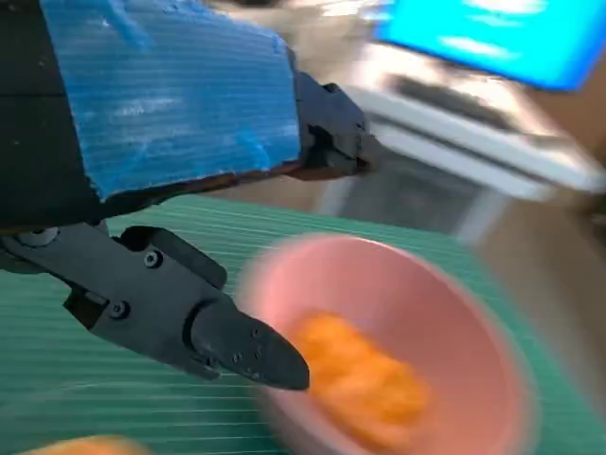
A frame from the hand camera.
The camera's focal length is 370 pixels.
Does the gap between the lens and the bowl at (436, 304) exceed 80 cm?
no
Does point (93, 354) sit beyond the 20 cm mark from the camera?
yes
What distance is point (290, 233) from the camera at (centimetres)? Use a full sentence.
Point (290, 233) sits 46 cm from the camera.
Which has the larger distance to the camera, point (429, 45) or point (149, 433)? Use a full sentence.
Depth comparison of point (429, 45) and point (149, 433): the farther is point (429, 45).
